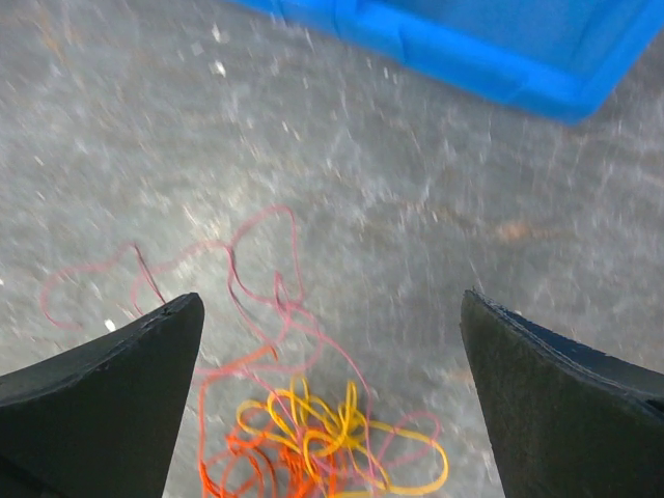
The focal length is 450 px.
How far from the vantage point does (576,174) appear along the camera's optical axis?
11.34 inches

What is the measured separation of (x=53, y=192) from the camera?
33.7 cm

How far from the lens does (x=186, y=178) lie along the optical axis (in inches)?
12.73

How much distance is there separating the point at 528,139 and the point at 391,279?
128mm

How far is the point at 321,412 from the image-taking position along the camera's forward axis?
0.310 m

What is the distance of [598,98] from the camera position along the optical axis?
227 mm

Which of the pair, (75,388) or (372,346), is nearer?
(75,388)

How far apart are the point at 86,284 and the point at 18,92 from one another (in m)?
0.157

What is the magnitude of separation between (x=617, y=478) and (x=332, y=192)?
0.256m

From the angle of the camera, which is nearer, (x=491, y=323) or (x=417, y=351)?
(x=491, y=323)

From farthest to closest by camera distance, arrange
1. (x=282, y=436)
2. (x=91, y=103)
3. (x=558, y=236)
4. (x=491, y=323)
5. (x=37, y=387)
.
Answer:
(x=91, y=103) > (x=282, y=436) > (x=558, y=236) > (x=491, y=323) > (x=37, y=387)

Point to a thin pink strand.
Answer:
(239, 259)

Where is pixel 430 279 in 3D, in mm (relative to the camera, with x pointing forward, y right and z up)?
(300, 66, -21)

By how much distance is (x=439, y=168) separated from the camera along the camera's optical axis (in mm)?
300

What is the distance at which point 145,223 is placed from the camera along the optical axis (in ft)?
1.075

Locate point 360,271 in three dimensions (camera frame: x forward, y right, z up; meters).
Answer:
(0.307, 0.020, -0.015)

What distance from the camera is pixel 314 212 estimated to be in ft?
1.019

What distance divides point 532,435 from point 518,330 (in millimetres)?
23
